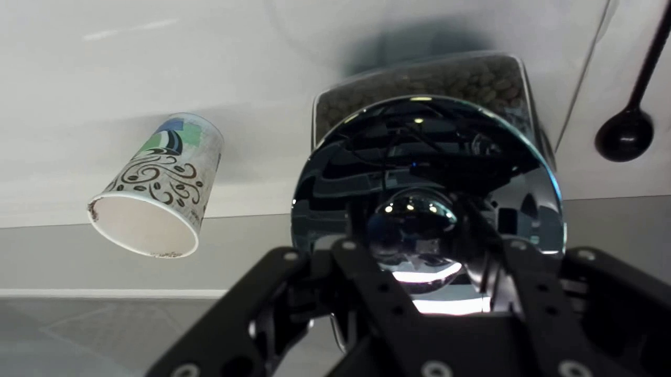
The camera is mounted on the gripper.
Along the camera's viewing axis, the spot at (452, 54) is 0.28 m out.
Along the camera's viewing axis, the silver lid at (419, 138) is 0.17 m out.
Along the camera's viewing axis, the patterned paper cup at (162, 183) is 0.30 m out.
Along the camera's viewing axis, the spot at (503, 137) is 0.17 m out.
